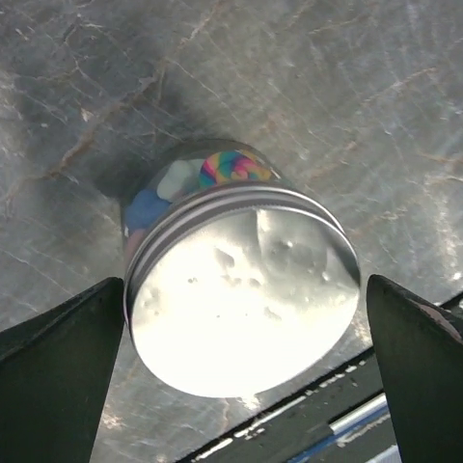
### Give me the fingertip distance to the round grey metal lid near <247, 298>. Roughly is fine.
I estimate 0.01 m.

